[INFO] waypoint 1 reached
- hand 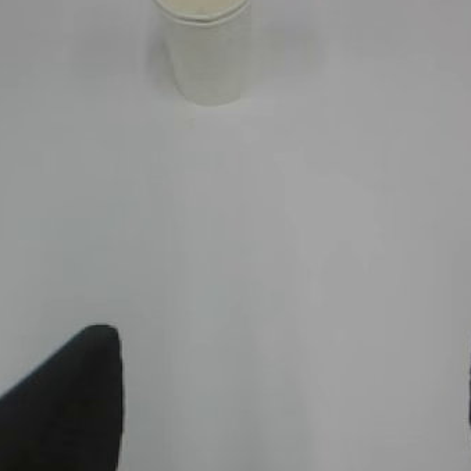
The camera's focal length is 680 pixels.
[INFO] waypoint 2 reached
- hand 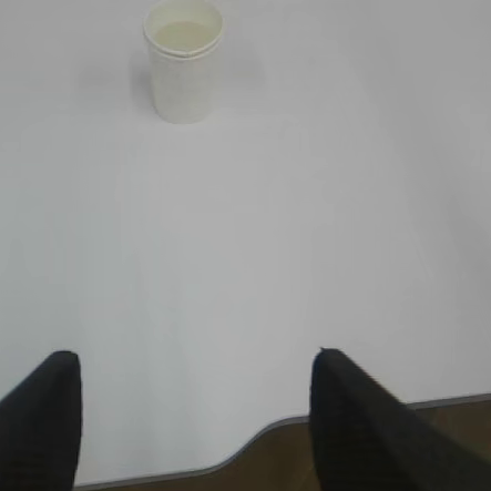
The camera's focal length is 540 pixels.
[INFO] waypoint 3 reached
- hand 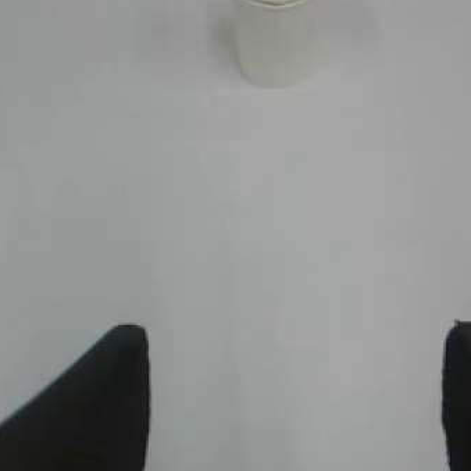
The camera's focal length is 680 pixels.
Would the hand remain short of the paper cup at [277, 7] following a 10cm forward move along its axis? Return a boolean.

True

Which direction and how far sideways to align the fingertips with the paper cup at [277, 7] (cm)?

0.9cm left

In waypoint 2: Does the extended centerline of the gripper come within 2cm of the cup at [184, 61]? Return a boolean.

False

